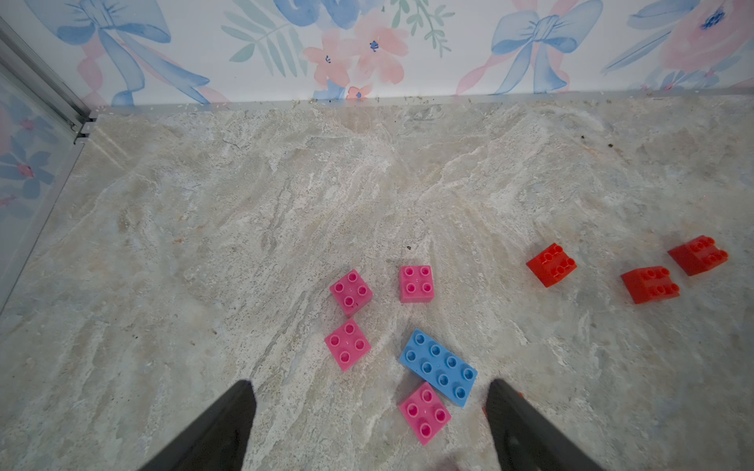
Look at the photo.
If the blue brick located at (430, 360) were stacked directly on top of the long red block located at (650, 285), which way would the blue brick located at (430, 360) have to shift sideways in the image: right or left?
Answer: Right.
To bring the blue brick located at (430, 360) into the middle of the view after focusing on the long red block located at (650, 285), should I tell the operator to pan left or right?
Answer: Left.
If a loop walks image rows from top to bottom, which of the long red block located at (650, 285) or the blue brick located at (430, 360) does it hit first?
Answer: The long red block.
